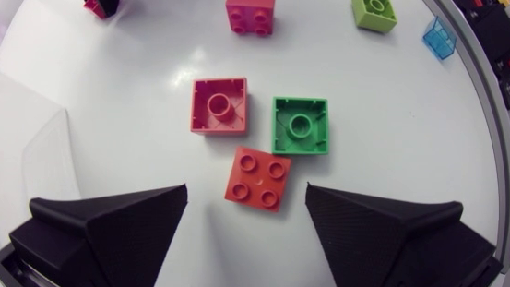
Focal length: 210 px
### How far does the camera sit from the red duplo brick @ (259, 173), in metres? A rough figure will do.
Around 0.12 metres

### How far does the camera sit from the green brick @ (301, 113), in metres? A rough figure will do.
Around 0.12 metres

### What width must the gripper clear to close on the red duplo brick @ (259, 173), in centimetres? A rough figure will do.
Around 3 centimetres

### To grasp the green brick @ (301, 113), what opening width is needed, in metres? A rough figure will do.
Around 0.03 metres

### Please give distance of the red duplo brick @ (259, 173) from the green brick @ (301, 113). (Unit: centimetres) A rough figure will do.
Around 4 centimetres

